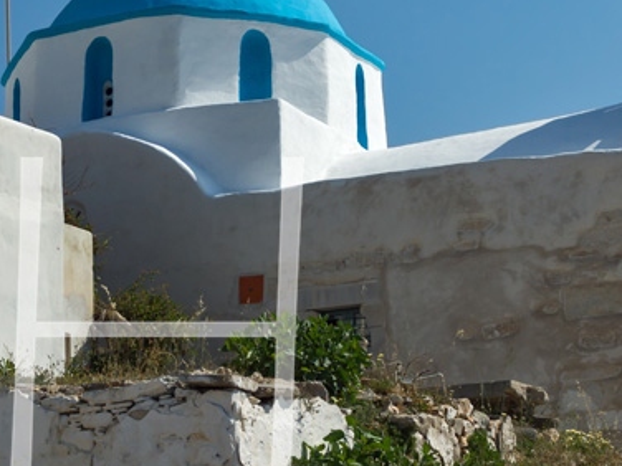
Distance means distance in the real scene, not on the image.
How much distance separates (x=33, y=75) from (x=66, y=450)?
8652mm

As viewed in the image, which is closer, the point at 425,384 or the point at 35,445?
the point at 35,445

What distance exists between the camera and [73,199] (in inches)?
583

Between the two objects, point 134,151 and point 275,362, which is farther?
point 134,151

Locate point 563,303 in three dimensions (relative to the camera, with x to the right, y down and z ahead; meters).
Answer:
(2.00, 0.55, 12.64)

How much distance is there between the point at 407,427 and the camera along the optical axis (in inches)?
372

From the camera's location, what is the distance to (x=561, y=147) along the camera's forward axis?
45.0 feet

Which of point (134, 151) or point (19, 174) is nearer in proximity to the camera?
point (19, 174)

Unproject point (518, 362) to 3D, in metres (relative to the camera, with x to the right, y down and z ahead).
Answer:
(1.65, 1.03, 12.70)

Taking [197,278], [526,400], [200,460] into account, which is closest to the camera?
[200,460]

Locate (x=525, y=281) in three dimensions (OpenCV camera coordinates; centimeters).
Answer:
(172, 39, 1282)

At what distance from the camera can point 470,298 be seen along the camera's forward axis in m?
13.0

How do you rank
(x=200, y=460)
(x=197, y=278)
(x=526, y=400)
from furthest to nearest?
(x=197, y=278) → (x=526, y=400) → (x=200, y=460)

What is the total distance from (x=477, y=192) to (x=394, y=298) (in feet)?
3.69

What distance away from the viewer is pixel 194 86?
15.8m

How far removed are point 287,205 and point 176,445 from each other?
5.72 meters

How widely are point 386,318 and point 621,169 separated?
7.60 ft

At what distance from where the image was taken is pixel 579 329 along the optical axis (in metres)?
12.5

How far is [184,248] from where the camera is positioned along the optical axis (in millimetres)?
14279

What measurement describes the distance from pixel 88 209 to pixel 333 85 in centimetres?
309

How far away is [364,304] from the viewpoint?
529 inches

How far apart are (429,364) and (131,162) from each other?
3.77 m

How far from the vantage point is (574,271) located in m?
12.6
